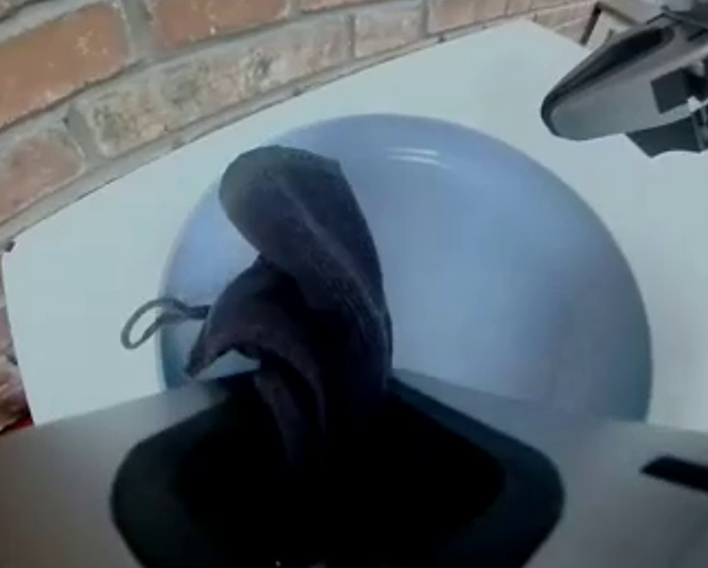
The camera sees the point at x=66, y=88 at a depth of 0.133m.
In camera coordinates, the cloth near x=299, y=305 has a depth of 0.091m.
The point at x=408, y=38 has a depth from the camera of 0.311m.
